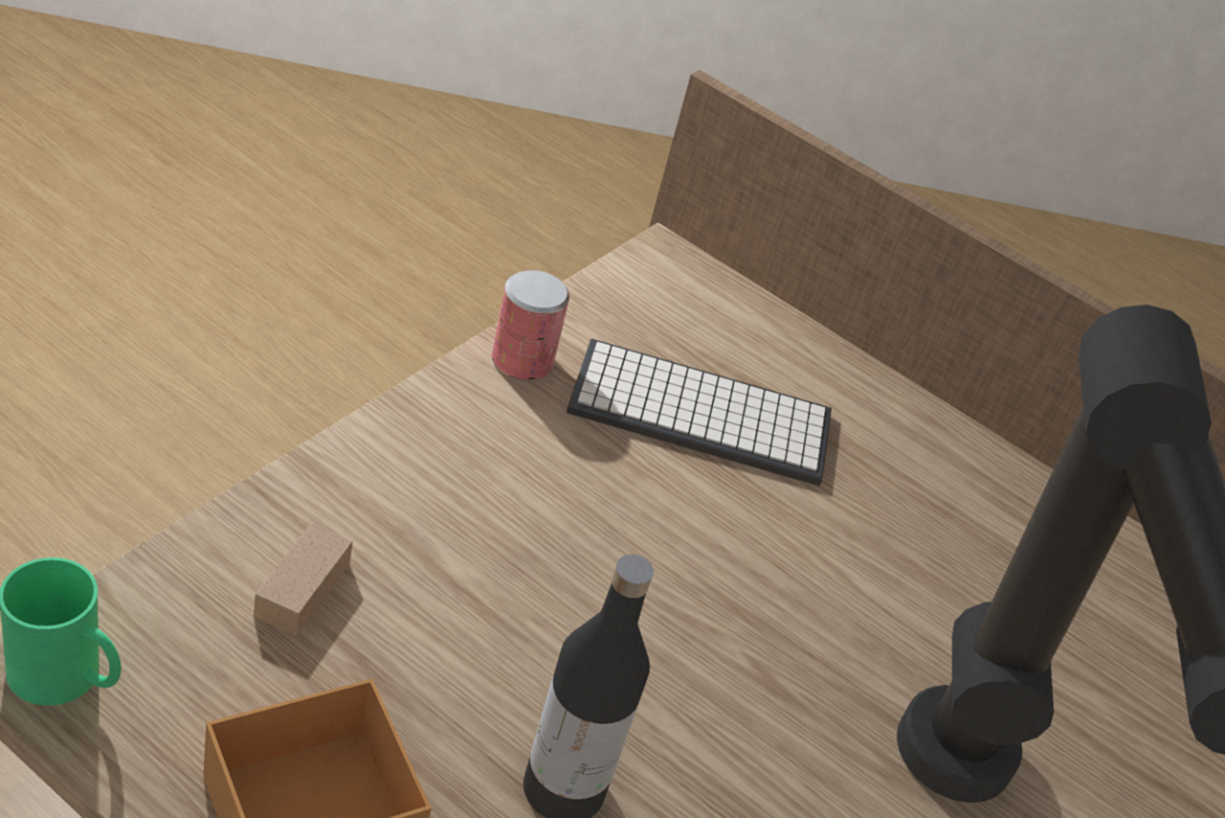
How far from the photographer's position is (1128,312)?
1222mm

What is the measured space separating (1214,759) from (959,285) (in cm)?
60.1

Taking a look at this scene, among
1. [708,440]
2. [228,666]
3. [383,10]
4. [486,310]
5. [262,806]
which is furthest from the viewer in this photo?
[383,10]

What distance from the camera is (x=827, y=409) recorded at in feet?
6.102

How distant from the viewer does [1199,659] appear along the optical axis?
1.216m

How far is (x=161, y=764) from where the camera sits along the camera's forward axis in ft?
4.415

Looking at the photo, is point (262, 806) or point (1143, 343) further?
point (262, 806)

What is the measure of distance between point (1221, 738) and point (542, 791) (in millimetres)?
563

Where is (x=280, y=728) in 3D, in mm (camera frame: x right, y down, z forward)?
(-286, 275, 1344)

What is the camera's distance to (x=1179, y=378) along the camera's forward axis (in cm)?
115.9

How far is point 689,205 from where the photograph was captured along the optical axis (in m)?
2.050

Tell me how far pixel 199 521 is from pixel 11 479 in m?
1.181

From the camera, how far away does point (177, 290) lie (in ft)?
9.863

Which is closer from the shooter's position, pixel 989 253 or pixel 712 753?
pixel 712 753

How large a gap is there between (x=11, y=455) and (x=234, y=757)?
4.805ft

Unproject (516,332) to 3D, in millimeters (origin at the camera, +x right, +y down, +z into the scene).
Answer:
(-109, -86, 1759)

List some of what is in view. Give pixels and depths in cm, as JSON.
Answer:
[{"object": "mug", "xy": [58, 648], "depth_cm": 131.8}, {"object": "bottle", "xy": [591, 701], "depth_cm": 126.8}]

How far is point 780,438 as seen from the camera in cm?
180.0
